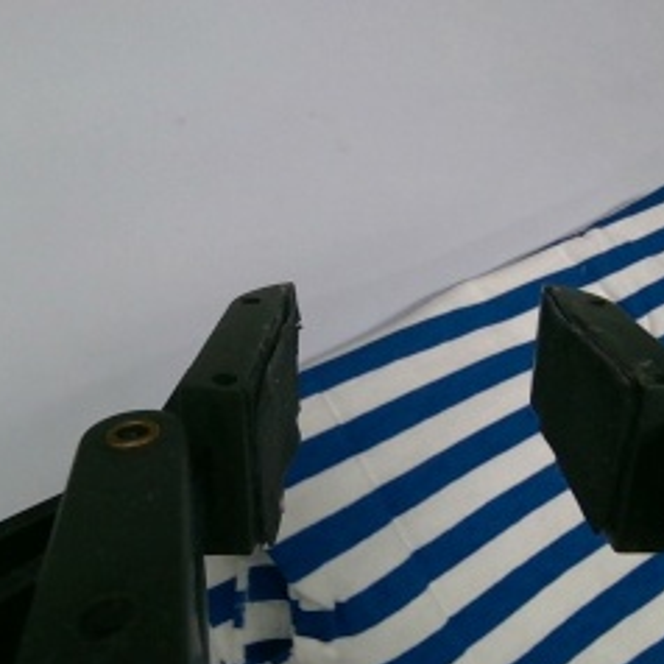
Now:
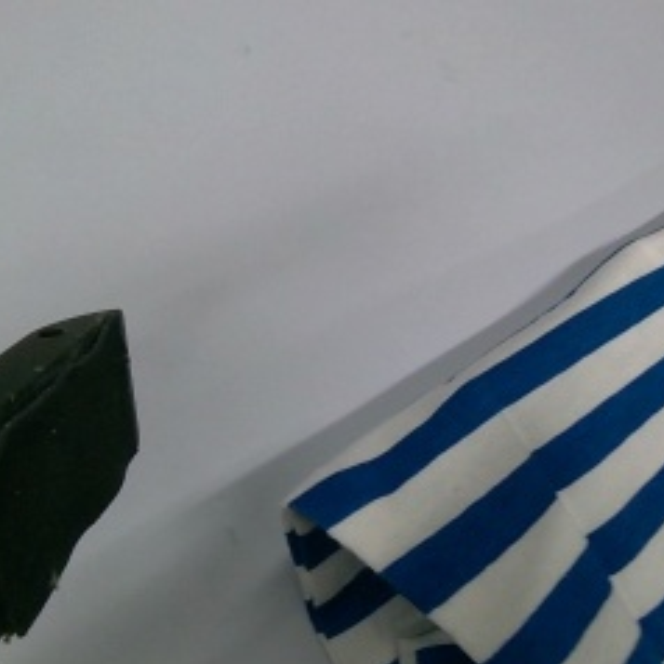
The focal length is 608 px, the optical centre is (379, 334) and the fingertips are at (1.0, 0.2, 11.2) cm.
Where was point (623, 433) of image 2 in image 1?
[419, 418]
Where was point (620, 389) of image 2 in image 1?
[421, 386]
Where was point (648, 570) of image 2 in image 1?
[426, 516]
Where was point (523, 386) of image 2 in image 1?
[339, 377]
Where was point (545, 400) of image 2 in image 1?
[356, 388]
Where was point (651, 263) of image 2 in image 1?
[471, 298]
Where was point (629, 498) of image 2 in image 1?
[417, 463]
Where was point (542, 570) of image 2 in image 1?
[327, 499]
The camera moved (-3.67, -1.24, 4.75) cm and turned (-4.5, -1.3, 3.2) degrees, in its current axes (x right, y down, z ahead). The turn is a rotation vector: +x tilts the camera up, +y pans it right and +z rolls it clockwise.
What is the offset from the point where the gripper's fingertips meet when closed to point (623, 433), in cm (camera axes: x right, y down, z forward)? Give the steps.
Match in image 1: (419, 418)
Lens distortion: small
Without the rotation = (419, 418) rotated by (4.5, 1.3, -3.2) degrees = (436, 367)
Parallax in x = 436 - 623 = -187 px
Pixels from centre = 436 - 379 = 57 px
Depth = (focal length * move right - pixels from centre * move ahead) / parallax = (608 * (-3.67) - 57 * 4.75) / (-187) = (-2231.36 - 270.75) / (-187) = -2502.11 / (-187) = 13.4 cm
Right of the camera = (x - centre x) * depth / focal length = (623 - 379) * 13.4 / 608 = 5.4 cm
Down from the camera = (y - centre y) * depth / focal length = (433 - 334) * 13.4 / 608 = 2.2 cm
Offset = (right, down, depth) - fingertips = (5.4, 2.2, 13.4) - (1.0, 0.2, 11.2) = (4.4, 2.0, 2.2) cm
Between the fingers? no
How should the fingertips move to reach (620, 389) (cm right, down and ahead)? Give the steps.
Match in image 1: (421, 386)
Lens distortion: small
Without the rotation = (421, 386) rotated by (4.5, 1.3, -3.2) degrees = (436, 335)
Parallax in x = 436 - 620 = -184 px
Pixels from centre = 436 - 379 = 57 px
Depth = (focal length * move right - pixels from centre * move ahead) / parallax = (608 * (-3.67) - 57 * 4.75) / (-184) = (-2231.36 - 270.75) / (-184) = -2502.11 / (-184) = 13.6 cm
Right of the camera = (x - centre x) * depth / focal length = (620 - 379) * 13.6 / 608 = 5.4 cm
Down from the camera = (y - centre y) * depth / focal length = (389 - 334) * 13.6 / 608 = 1.2 cm
Offset = (right, down, depth) - fingertips = (5.4, 1.2, 13.6) - (1.0, 0.2, 11.2) = (4.4, 1.0, 2.4) cm
Between the fingers? no
